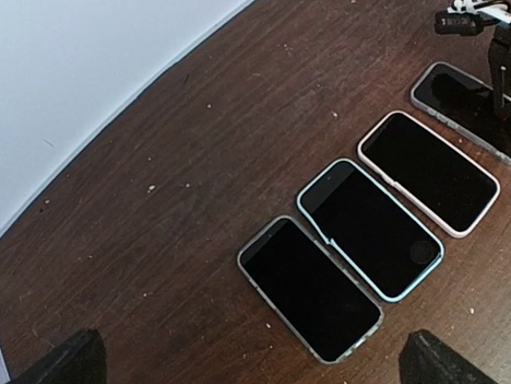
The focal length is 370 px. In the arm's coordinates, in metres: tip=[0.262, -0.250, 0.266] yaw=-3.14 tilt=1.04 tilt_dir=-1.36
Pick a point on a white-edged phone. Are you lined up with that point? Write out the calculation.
White-edged phone: pixel (452, 189)
Where the gripper would land if lowered straight down: (344, 368)
Error right in the picture ≈ 0.126 m
Error up in the picture ≈ 0.155 m
Picture right, in the arm's axes = (cos(yaw), sin(yaw)) = (cos(-3.14), sin(-3.14)) = (-1.000, -0.002)
Picture up, in the arm's axes = (-sin(yaw), cos(yaw)) = (0.002, -1.000)
Move = error right × picture right + error up × picture up = 0.126 × (-1.000, -0.002) + 0.155 × (0.002, -1.000) = (-0.126, -0.155) m
Goal = tip + move = (0.262, -0.250) + (-0.126, -0.155) = (0.136, -0.405) m
Distance to move = √((-0.126)² + (-0.155)²) = 0.200 m
Lined up (within 0.02 m)? 0.200 ≥ 0.02, so no
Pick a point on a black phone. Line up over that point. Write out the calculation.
Black phone: pixel (448, 93)
Where the gripper would land if lowered straight down: (344, 368)
Error right in the picture ≈ 0.159 m
Error up in the picture ≈ 0.279 m
Picture right, in the arm's axes = (cos(yaw), sin(yaw)) = (cos(-3.14), sin(-3.14)) = (-1.000, -0.002)
Picture up, in the arm's axes = (-sin(yaw), cos(yaw)) = (0.002, -1.000)
Move = error right × picture right + error up × picture up = 0.159 × (-1.000, -0.002) + 0.279 × (0.002, -1.000) = (-0.158, -0.279) m
Goal = tip + move = (0.262, -0.250) + (-0.158, -0.279) = (0.104, -0.529) m
Distance to move = √((-0.158)² + (-0.279)²) = 0.321 m
Already lined up (within 0.02 m)? 0.321 ≥ 0.02, so no
